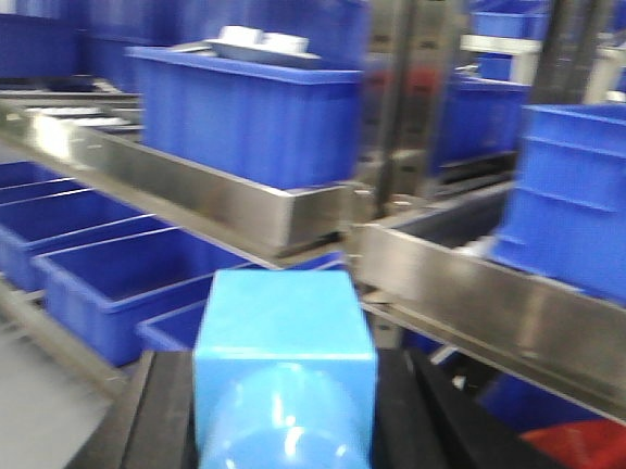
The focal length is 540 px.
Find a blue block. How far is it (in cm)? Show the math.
Position in the image: (286, 358)
Edges: (195, 395), (374, 395)
Size in pixels = 374 - 195 = 179 px
Actual size: about 3.2 cm
Depth = focal length * actual size / size in pixels = 540 * 3.2 / 179 = 9.7 cm
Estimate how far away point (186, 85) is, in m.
0.788
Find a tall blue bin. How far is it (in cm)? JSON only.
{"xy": [52, 225], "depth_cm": 185.9}
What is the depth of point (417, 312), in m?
0.628
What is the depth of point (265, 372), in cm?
9.4
